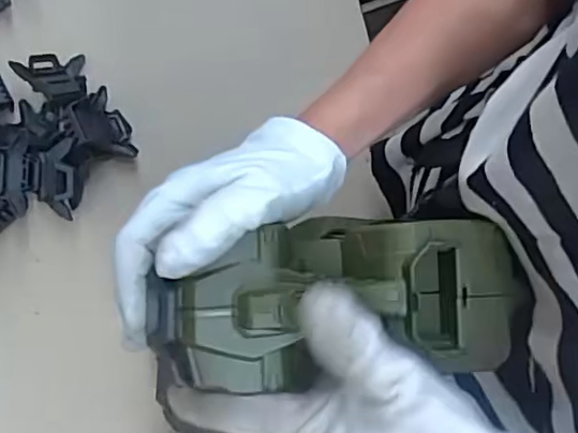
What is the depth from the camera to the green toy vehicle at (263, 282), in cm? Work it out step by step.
Opposite edges: (146, 325), (524, 284)
Actual size parallel to the image plane ≈ 19.7 cm
Size in the image = √((524 - 146)² + (325 - 284)²) = 380 px
Focal length ≈ 620 px
Distance from the camera = focal length · actual size / size in the image = 620 · 19.7 / 380 = 32.1 cm
